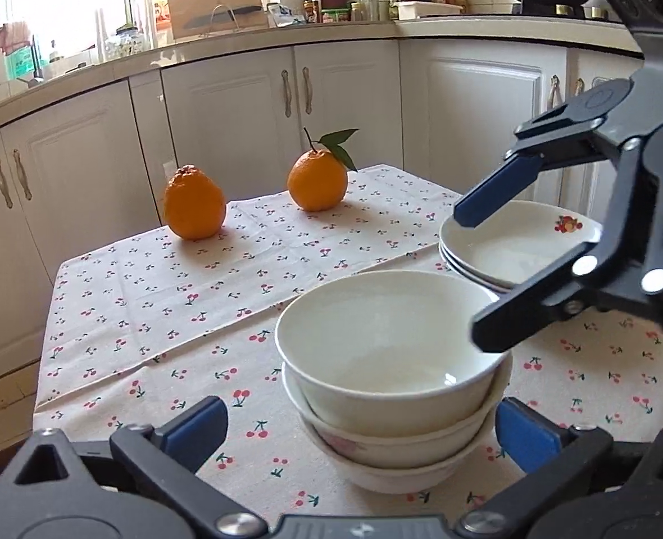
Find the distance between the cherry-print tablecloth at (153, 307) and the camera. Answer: 39.6 centimeters
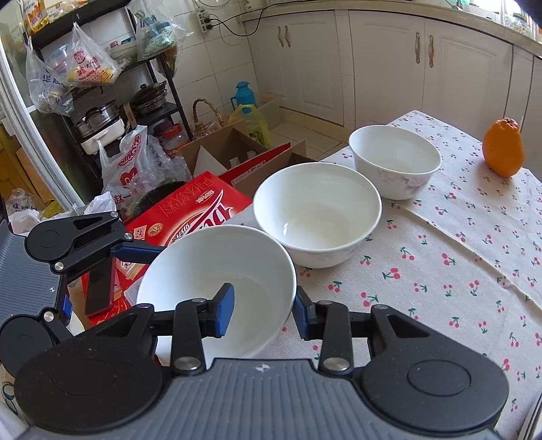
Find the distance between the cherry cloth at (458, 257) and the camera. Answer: 20.1 centimeters
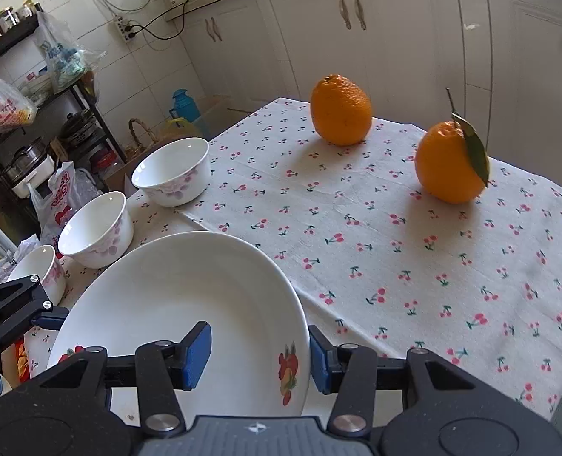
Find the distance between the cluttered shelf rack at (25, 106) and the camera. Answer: 92.1 centimeters
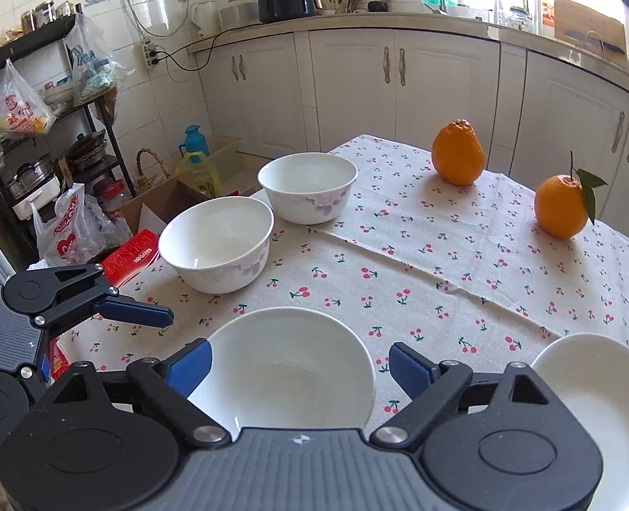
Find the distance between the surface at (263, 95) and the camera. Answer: 140.4 centimeters
